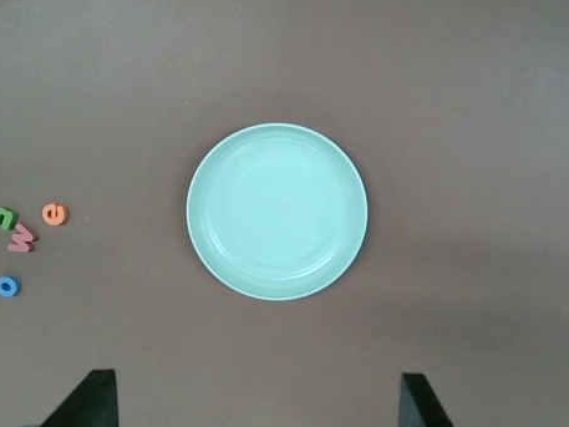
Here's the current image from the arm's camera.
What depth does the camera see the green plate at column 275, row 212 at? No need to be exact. It's roughly 55 centimetres from the lens.
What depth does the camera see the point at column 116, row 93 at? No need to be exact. It's roughly 54 centimetres from the lens.
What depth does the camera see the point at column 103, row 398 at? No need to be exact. It's roughly 14 centimetres from the lens.
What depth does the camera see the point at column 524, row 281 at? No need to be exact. It's roughly 56 centimetres from the lens.
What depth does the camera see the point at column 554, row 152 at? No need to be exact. It's roughly 53 centimetres from the lens.
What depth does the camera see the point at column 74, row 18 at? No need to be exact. It's roughly 52 centimetres from the lens.
